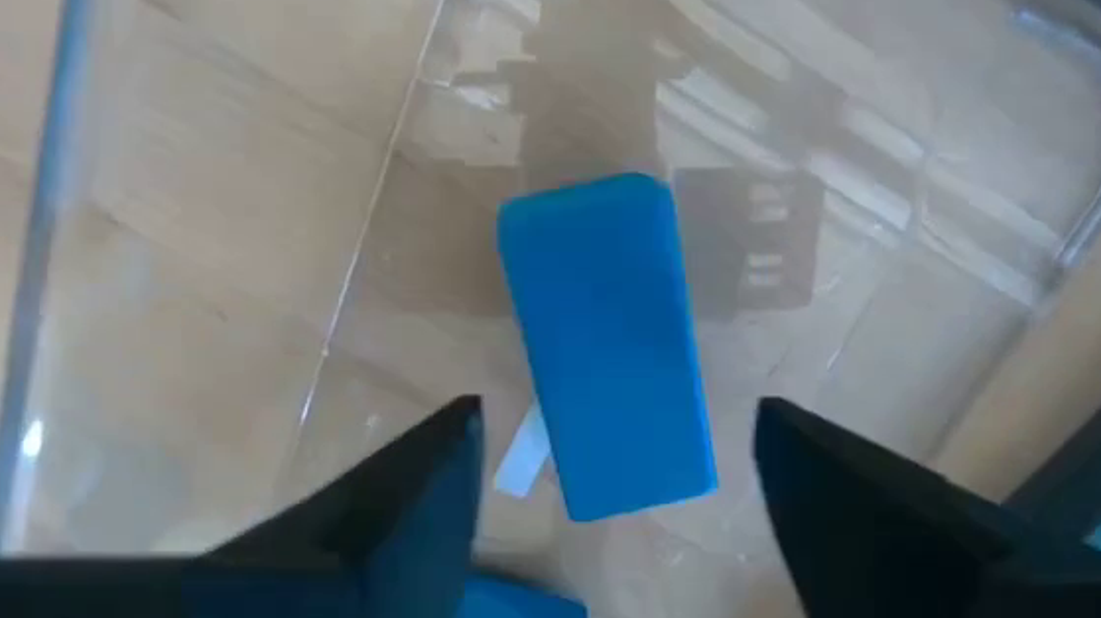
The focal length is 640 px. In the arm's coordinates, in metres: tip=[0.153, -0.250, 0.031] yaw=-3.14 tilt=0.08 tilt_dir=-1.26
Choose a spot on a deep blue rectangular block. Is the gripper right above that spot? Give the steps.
Deep blue rectangular block: pixel (609, 343)
Going straight down, the gripper lands at: (615, 400)
Gap right in the picture ≈ -0.002 m
Gap up in the picture ≈ 0.011 m
Picture right, in the arm's axes = (cos(yaw), sin(yaw)) = (cos(-3.14), sin(-3.14)) = (-1.000, -0.002)
Picture up, in the arm's axes = (-sin(yaw), cos(yaw)) = (0.002, -1.000)
Move = gap right × picture right + gap up × picture up = -0.002 × (-1.000, -0.002) + 0.011 × (0.002, -1.000) = (0.002, -0.011) m
New position = tip + move = (0.153, -0.250) + (0.002, -0.011) = (0.155, -0.261) m
Length of the move = √(0.002² + (-0.011)²) = 0.011 m
Lined up (within 0.02 m)? 0.011 < 0.02, so yes
